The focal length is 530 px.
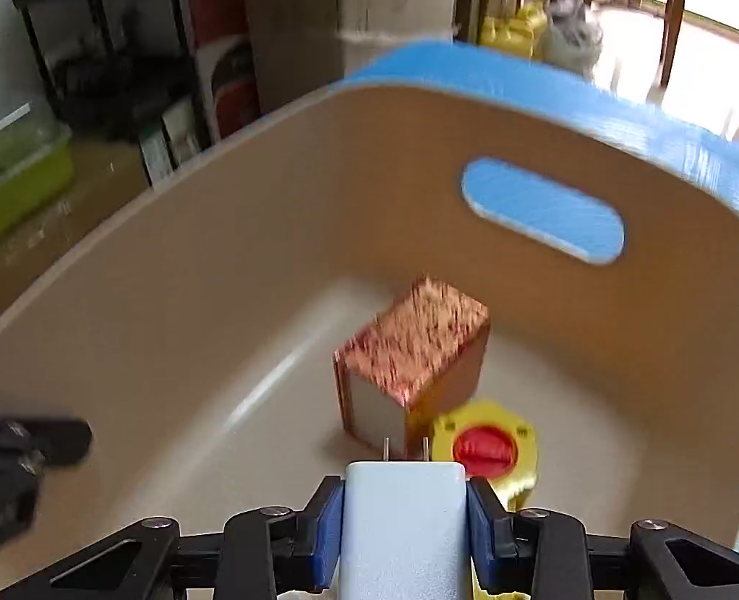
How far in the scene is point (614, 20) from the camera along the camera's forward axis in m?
2.080

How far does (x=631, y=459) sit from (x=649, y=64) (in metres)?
2.074

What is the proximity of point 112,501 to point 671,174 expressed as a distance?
279mm

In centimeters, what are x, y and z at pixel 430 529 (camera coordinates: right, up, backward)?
(1.3, -5.0, -11.0)

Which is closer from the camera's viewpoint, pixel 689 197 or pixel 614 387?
pixel 689 197

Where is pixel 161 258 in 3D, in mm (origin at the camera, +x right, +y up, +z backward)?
(-81, 18, -201)

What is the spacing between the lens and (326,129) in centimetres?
24.6

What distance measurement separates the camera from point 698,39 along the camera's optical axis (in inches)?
84.74

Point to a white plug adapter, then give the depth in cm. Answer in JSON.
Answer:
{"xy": [405, 554], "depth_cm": 10.6}

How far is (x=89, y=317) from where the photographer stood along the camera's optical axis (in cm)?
18.0

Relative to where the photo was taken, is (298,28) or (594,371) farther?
(298,28)

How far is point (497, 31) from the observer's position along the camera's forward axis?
1.351 meters

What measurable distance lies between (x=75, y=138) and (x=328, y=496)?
1.135 metres

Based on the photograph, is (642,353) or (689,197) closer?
(689,197)

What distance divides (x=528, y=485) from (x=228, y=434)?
14.2cm

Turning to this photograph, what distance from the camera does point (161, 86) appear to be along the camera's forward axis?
0.981m

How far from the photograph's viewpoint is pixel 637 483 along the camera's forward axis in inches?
8.38

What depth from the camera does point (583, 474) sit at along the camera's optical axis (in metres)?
0.230
